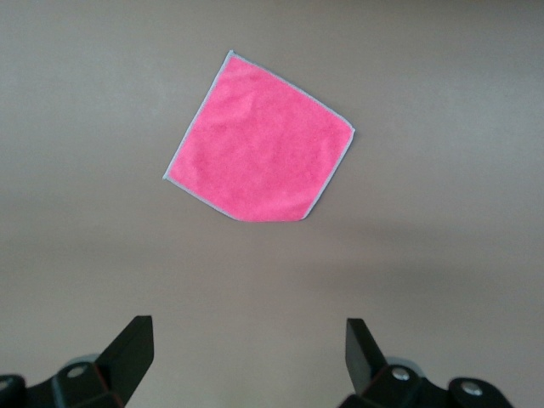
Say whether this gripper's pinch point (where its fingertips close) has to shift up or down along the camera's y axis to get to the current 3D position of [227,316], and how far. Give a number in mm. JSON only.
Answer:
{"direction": "down", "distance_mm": 142}

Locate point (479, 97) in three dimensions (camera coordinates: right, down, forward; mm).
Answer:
(331, -174, 525)

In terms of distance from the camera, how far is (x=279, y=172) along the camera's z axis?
1.800 feet

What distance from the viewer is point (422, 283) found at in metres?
0.58

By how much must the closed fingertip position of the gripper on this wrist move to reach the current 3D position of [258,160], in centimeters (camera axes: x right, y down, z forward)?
(-1.5, -13.4, 38.2)

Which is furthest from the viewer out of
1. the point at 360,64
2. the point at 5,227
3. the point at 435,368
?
the point at 435,368

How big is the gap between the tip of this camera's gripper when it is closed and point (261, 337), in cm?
47.7

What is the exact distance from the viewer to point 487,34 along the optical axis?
509 millimetres

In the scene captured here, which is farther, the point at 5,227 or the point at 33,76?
the point at 5,227

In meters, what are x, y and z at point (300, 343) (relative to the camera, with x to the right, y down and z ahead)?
(0.048, 0.255, 0.604)

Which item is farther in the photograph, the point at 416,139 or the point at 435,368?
the point at 435,368

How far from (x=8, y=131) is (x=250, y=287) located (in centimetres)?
48.3

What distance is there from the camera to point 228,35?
1.680 ft

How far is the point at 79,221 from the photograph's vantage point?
567mm

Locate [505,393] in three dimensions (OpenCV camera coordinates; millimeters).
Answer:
(435, 355, 614)

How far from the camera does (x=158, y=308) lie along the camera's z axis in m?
0.59

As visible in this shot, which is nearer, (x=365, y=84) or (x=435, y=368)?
(x=365, y=84)

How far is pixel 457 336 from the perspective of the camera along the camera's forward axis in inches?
23.51

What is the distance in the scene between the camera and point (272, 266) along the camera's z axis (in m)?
0.58

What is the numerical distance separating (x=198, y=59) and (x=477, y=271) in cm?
59.4

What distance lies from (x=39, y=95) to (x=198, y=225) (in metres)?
0.33

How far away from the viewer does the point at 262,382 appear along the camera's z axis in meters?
0.62

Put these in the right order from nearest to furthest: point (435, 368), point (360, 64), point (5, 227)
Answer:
point (360, 64)
point (5, 227)
point (435, 368)

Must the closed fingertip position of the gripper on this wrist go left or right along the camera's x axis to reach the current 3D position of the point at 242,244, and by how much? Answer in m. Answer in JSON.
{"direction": "left", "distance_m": 0.044}

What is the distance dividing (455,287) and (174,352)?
525 millimetres

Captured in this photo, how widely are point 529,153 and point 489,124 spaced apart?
0.09 m

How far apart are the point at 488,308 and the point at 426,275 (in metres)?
0.13
